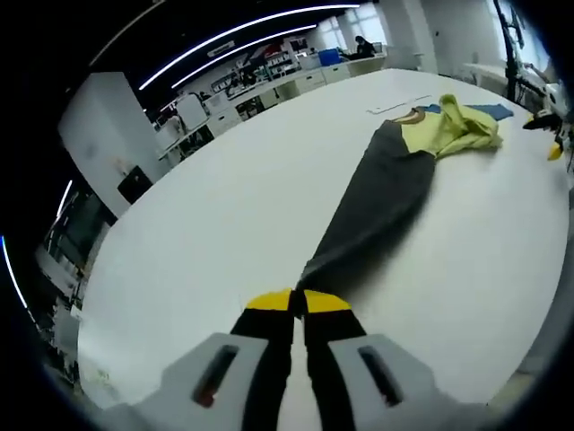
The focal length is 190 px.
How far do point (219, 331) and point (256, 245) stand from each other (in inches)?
6.12

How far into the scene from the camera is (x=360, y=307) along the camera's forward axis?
179 mm

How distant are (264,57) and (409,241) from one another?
6710 millimetres

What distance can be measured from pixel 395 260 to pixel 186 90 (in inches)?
261.55

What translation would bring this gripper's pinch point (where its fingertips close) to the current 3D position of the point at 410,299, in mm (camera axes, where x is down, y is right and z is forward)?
(43, 126, 36)

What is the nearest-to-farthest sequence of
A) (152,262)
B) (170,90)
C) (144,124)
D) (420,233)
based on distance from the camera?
(420,233), (152,262), (144,124), (170,90)

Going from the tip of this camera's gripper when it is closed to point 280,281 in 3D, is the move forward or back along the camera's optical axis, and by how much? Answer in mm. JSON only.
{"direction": "forward", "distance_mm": 123}

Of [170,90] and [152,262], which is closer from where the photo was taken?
[152,262]

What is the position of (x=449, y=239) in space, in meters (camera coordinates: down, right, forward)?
(0.034, 0.194, 0.178)

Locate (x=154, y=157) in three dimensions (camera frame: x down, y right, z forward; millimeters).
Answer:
(-747, -1935, 1995)

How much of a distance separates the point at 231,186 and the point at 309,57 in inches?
109.10

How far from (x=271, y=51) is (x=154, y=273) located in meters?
6.701

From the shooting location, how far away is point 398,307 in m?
0.161

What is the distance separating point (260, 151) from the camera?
1.768 ft

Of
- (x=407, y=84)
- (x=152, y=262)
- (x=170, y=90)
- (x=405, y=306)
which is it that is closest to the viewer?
(x=405, y=306)

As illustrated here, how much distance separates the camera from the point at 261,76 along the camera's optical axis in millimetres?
4779

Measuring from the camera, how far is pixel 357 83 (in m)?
0.763

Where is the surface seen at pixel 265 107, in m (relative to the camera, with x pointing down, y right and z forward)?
(-2.579, -0.750, 4.130)

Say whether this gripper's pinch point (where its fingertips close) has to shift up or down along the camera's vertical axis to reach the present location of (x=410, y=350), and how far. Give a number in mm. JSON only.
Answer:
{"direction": "down", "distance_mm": 86}

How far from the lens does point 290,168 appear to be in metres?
0.411

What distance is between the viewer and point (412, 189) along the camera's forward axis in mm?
234

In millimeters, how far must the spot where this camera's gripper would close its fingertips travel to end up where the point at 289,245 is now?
159

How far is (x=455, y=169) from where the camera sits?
0.768 feet

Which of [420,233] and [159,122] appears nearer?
[420,233]

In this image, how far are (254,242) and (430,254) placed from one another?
0.885ft

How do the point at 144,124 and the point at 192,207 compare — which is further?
the point at 144,124

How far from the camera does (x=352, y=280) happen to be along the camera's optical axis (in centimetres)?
20.2
